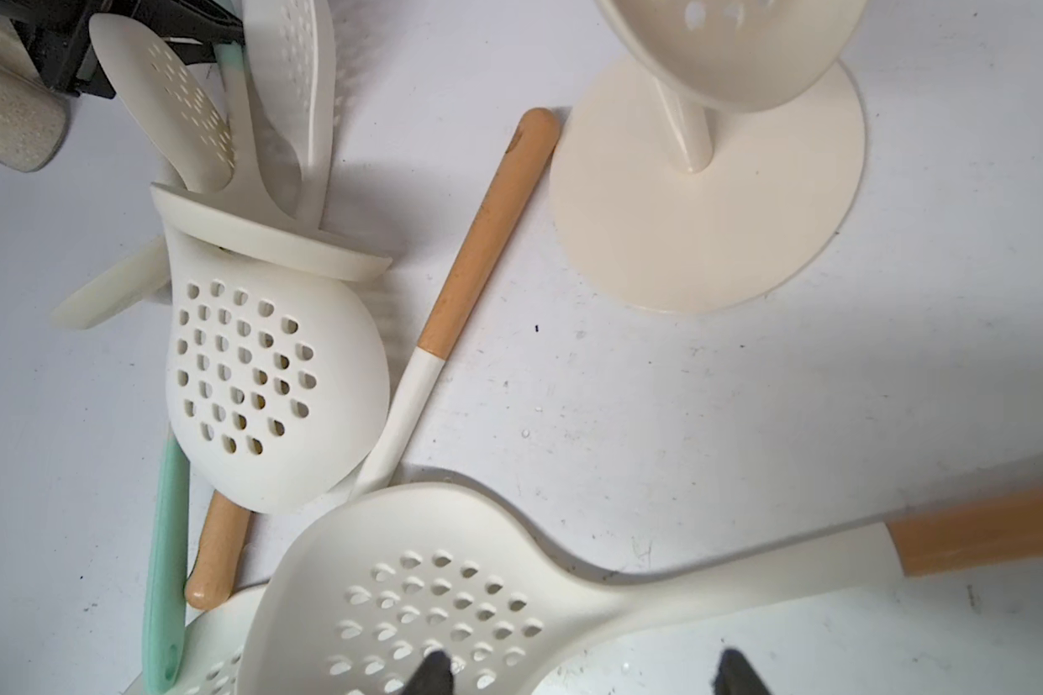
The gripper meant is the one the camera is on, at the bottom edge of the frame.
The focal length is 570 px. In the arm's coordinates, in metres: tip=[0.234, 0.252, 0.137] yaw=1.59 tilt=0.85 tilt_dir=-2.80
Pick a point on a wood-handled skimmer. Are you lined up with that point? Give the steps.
Wood-handled skimmer: pixel (397, 624)
Where the gripper would land, going straight down: (692, 616)
Error right in the picture ≈ -0.114 m
Error up in the picture ≈ -0.006 m
Picture right, in the arm's axes = (cos(yaw), sin(yaw)) = (cos(1.59), sin(1.59)) = (-0.019, 1.000)
Picture up, in the arm's axes = (-sin(yaw), cos(yaw)) = (-1.000, -0.019)
Move = error right × picture right + error up × picture up = -0.114 × (-0.019, 1.000) + (-0.006) × (-1.000, -0.019) = (0.008, -0.114) m
Goal = tip + move = (0.234, 0.252) + (0.008, -0.114) = (0.242, 0.138) m
Length of the move = √(0.008² + (-0.114)²) = 0.114 m
Lined up (within 0.02 m)? 0.114 ≥ 0.02, so no
